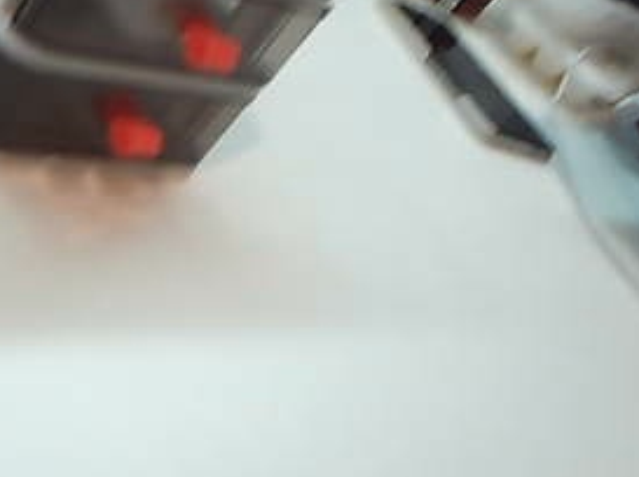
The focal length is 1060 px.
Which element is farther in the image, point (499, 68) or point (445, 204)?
point (499, 68)

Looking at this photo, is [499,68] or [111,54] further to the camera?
[499,68]

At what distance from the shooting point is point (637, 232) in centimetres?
77.1

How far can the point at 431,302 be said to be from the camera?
504 mm

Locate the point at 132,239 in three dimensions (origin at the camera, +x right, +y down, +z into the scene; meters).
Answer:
(-0.069, 0.001, 0.391)

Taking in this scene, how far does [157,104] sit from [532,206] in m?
0.35

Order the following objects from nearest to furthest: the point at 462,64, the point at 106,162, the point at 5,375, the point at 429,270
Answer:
1. the point at 5,375
2. the point at 106,162
3. the point at 429,270
4. the point at 462,64

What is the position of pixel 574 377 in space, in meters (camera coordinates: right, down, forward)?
(0.120, 0.065, 0.541)

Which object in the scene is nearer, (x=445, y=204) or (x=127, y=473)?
(x=127, y=473)

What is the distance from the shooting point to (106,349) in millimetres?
340

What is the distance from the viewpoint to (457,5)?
2.957 feet

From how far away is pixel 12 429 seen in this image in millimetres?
293

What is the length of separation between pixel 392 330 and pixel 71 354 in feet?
0.57

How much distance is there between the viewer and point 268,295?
1.389 ft

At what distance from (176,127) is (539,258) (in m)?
0.29

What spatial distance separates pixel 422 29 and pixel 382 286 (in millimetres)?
357

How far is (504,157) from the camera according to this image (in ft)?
2.35

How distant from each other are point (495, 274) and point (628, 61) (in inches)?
18.64

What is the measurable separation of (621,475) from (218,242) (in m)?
0.21

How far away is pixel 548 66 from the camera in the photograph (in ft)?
2.98

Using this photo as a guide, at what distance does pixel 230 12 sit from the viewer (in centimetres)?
37.1

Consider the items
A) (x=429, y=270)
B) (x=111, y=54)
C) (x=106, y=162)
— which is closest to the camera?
(x=111, y=54)

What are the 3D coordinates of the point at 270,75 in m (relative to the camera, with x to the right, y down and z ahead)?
(-0.019, -0.064, 0.416)
